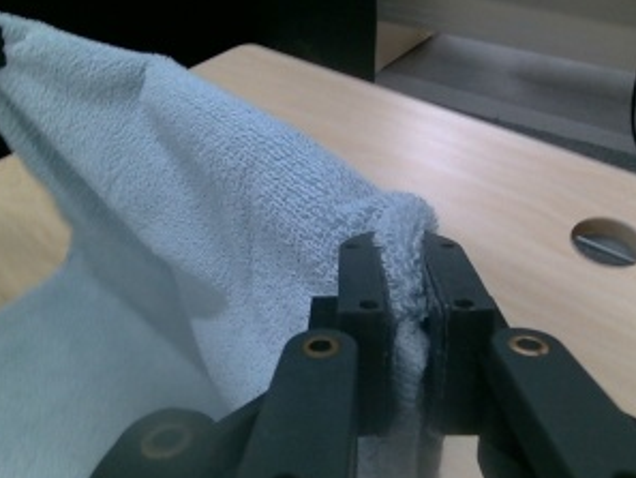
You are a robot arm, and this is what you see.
Tell me the distance between the camera and point <11, 457>. (Unit: cm) Approximately 27.4 cm.
Tell me the distance between the camera and point <360, 157>. (Unit: cm) Approximately 43.6 cm.
Tell me the distance between the camera and point <461, 97>. (Unit: cm) Approximately 167.9 cm.
Tell me the distance between the camera and point <613, 288>. (Unit: cm) Approximately 28.8 cm.
Tell me the distance between the camera and point <150, 88>. (Unit: cm) Approximately 23.5 cm.
